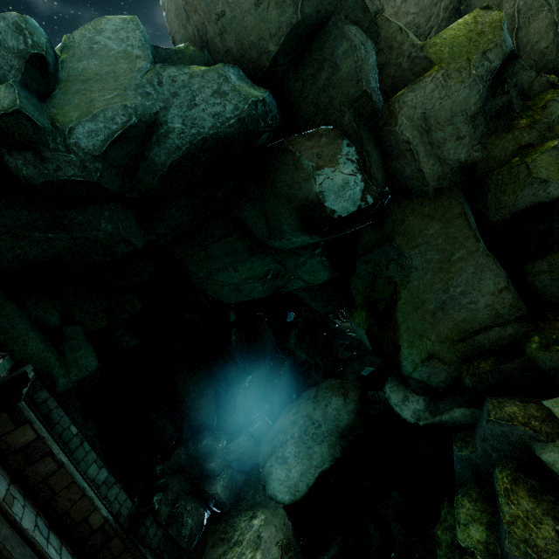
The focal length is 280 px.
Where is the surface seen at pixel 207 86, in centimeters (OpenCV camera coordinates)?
(-175, -470, 679)

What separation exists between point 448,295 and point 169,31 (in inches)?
439

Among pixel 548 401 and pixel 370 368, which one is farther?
pixel 370 368

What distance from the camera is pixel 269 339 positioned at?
2233 centimetres

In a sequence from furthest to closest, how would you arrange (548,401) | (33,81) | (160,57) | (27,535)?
(160,57)
(548,401)
(33,81)
(27,535)

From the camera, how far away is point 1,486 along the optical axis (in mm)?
4016

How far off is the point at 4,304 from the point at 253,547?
15551mm

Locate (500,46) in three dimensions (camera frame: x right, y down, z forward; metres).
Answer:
(5.71, -6.01, 7.21)

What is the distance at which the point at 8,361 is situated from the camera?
707 cm

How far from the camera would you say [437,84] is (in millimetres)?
7527

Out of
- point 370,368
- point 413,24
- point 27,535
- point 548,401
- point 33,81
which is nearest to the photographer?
point 27,535

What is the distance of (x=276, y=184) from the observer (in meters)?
8.81

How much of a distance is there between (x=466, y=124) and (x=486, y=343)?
19.8 ft

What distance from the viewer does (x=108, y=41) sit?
6637 mm

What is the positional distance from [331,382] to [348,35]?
1324 centimetres

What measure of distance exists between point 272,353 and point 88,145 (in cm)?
1892

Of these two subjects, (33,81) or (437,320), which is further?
(437,320)

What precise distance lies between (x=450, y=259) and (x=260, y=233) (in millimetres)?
6282

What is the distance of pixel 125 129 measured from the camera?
6.31 m

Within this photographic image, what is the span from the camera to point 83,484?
4965 millimetres

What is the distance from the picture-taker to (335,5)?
262 inches

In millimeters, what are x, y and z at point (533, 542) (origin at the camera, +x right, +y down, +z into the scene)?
(4624, 4799, 5094)

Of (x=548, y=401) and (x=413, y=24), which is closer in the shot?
(x=548, y=401)
